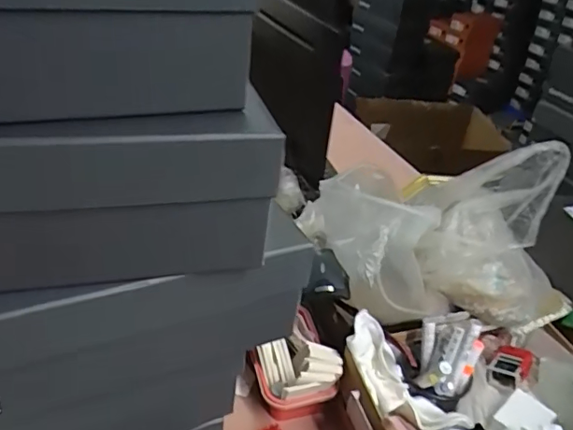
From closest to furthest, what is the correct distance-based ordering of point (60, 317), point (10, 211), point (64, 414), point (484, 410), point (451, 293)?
point (10, 211), point (60, 317), point (64, 414), point (484, 410), point (451, 293)

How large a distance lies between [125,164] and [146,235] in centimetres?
4.8

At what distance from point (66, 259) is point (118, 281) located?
3.6 cm

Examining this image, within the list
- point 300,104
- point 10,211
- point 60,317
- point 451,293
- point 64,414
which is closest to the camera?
point 10,211

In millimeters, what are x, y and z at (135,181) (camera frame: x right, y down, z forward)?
(-78, -17, 275)

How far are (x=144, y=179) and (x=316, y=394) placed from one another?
468 mm

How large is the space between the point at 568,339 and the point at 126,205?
2.188ft

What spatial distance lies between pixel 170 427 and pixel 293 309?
151 mm

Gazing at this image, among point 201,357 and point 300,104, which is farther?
point 300,104

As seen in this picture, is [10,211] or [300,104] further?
[300,104]

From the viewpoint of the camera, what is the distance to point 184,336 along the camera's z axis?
1.184 ft

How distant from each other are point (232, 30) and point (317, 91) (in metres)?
0.695

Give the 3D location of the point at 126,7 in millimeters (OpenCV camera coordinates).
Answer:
(-74, -96, 245)

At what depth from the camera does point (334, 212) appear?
2.223 ft

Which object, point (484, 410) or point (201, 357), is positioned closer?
point (201, 357)

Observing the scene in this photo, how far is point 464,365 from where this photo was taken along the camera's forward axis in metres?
0.633

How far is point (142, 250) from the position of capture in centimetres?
30.7

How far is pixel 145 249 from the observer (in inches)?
12.09

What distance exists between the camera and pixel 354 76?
2.681 m

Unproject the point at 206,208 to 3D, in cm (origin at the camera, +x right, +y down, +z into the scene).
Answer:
(-4.6, -0.3, 30.2)

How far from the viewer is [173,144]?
10.79 inches

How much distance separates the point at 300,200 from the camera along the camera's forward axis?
104.1cm

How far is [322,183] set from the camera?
2.171ft
